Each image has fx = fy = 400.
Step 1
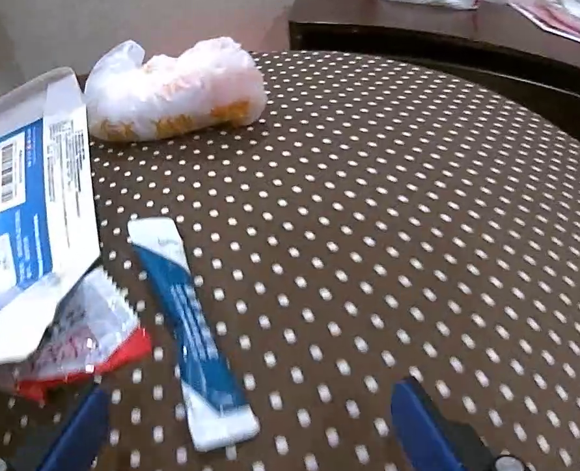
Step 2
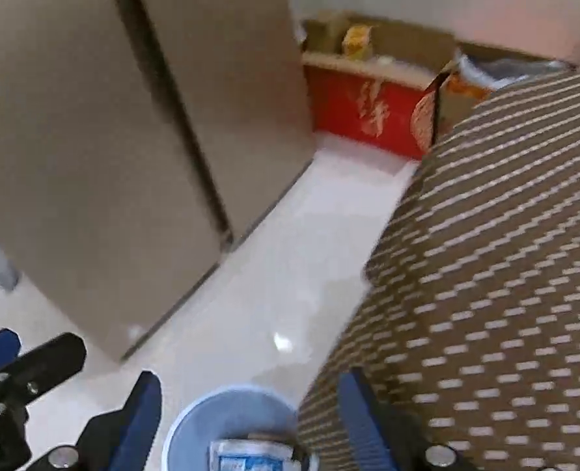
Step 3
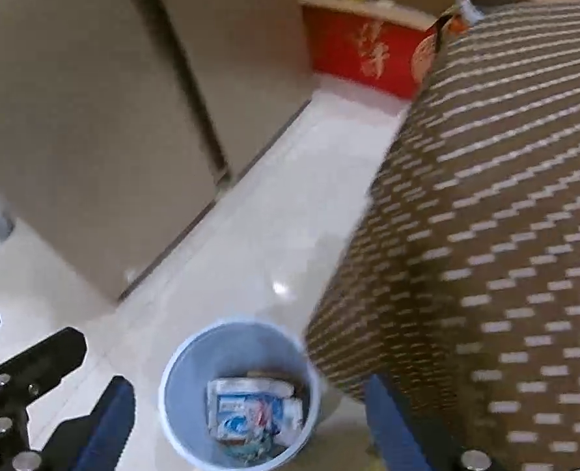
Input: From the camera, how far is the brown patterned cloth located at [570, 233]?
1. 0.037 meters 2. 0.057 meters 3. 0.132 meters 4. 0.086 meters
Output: 3.
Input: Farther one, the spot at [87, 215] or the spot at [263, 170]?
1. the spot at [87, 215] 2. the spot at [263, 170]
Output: 2.
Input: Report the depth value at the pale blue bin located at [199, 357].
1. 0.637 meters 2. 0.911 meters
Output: 1.
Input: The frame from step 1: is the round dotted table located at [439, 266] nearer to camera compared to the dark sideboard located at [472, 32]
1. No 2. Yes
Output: 2.
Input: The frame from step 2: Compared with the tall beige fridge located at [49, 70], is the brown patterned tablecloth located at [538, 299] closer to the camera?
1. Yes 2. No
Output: 1.
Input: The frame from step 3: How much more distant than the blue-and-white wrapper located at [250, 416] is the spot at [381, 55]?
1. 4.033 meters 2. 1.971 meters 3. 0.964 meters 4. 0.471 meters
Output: 4.
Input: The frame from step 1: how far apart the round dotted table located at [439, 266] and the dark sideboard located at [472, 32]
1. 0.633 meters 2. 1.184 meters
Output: 1.
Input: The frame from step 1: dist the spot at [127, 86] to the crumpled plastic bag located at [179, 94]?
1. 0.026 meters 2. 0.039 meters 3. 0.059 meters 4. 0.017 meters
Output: 2.
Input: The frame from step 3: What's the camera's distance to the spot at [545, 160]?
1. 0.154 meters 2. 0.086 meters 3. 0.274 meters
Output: 1.
